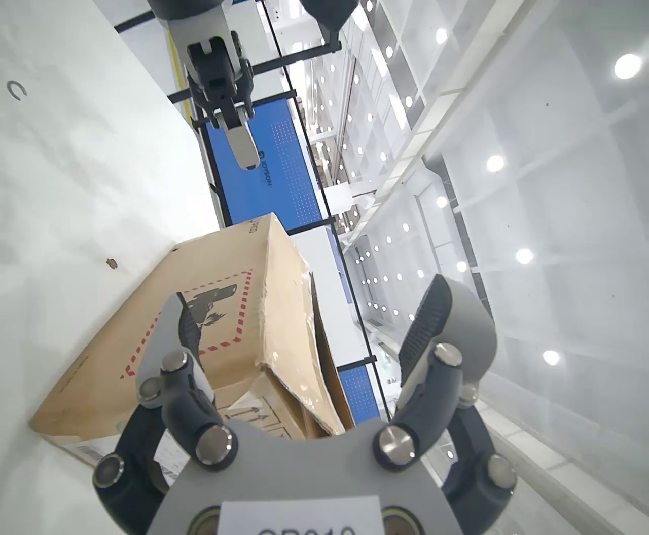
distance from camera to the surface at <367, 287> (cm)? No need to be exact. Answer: Looks like 737 cm.
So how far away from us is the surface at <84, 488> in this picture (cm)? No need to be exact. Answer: Somewhere near 17 cm.
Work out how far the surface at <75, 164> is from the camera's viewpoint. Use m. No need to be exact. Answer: Roughly 0.23 m from the viewpoint.
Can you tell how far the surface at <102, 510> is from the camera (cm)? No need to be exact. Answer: It's about 18 cm away.
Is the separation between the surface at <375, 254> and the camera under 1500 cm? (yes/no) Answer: Yes.
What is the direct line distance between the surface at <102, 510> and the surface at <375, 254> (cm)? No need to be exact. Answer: Close to 744 cm.
